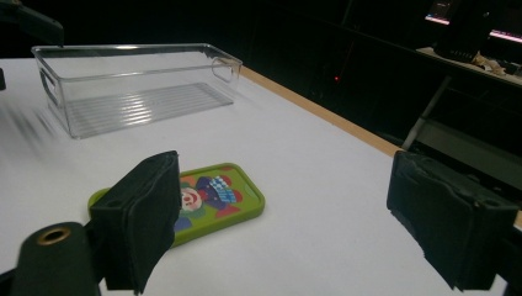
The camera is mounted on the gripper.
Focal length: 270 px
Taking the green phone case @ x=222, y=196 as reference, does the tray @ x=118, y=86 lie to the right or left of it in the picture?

left

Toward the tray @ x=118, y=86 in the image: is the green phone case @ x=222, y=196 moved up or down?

up

